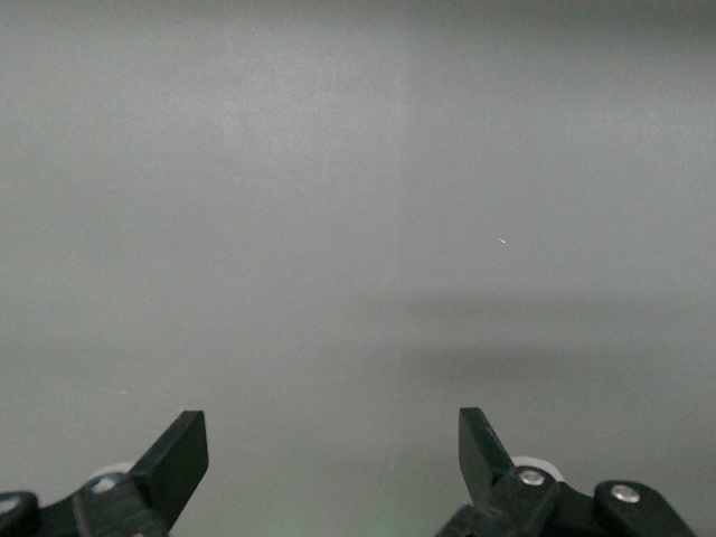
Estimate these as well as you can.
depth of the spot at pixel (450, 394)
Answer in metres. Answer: 0.577 metres
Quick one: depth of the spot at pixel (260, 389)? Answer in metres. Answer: 0.588 metres
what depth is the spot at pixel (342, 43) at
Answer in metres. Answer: 0.499 metres
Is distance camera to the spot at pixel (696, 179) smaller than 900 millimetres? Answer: yes
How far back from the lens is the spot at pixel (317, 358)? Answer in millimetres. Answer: 576 millimetres
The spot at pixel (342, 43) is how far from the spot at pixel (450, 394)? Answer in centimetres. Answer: 45.7 centimetres
